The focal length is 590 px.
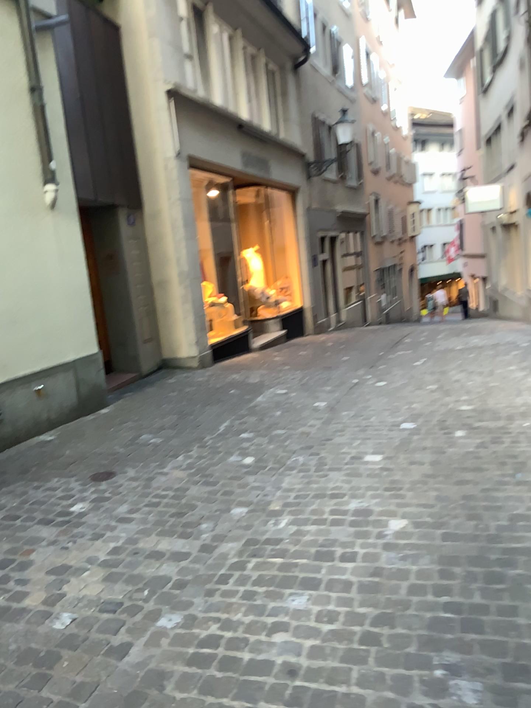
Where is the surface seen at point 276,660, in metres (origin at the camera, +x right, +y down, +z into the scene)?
(0.04, 1.04, 1.95)

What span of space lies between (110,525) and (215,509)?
559 millimetres

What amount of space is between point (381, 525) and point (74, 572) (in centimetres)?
142

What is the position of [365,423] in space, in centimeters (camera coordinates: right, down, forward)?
(78, 59, 455)

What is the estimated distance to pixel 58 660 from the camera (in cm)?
206

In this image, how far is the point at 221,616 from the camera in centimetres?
223

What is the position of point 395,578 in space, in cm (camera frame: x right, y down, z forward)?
(52, 92, 234)

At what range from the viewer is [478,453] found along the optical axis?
11.8ft

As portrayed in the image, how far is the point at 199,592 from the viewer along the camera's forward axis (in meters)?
2.41

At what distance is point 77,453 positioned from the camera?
169 inches

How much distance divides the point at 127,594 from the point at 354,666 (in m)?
1.02

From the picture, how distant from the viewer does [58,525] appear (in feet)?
10.3

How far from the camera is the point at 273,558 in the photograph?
8.59ft

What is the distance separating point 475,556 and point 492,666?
0.66 metres

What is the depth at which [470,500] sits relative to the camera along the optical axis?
116 inches

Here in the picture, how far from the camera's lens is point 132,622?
7.38 ft

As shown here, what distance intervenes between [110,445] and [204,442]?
0.71 m
